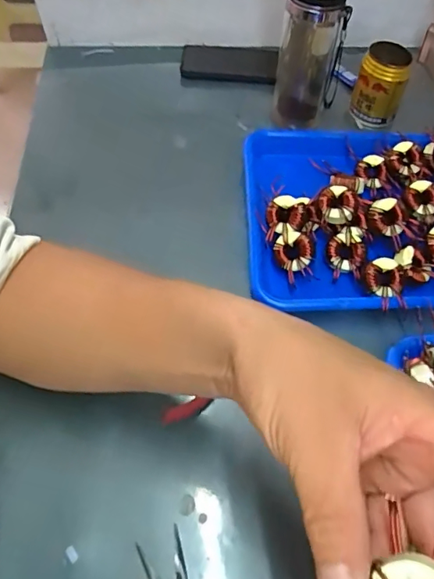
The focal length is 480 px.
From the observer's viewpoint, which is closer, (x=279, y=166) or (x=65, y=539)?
(x=65, y=539)

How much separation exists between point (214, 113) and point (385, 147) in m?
0.239

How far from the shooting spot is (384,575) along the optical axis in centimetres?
18.1

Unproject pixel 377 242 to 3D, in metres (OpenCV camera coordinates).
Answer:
(0.167, -0.050, 0.480)

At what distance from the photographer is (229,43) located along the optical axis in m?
0.722

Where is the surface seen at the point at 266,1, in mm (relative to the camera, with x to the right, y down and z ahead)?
(74, -424, 664)

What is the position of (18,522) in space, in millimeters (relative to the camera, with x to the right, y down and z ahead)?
(-133, 156, 370)

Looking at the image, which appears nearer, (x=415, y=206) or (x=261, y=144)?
(x=415, y=206)

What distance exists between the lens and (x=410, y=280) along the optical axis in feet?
1.521

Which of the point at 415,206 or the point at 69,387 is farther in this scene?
the point at 415,206

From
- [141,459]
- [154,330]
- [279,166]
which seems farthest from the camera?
[279,166]

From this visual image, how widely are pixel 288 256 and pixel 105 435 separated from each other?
22.2 centimetres

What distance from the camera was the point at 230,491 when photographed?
390 millimetres

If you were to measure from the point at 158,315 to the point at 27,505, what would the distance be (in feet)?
0.615

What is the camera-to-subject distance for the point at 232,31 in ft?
2.320

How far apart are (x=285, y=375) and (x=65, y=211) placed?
0.392 m

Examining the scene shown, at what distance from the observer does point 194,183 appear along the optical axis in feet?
1.976

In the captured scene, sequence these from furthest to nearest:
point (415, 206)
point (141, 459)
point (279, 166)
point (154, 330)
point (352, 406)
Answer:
point (279, 166) → point (415, 206) → point (141, 459) → point (154, 330) → point (352, 406)

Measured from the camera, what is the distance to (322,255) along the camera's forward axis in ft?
1.606

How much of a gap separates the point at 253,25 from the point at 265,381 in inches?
25.64

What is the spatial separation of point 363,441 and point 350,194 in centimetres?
32.6

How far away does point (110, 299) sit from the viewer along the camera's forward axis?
31.3 cm

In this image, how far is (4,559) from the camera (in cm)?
35.7
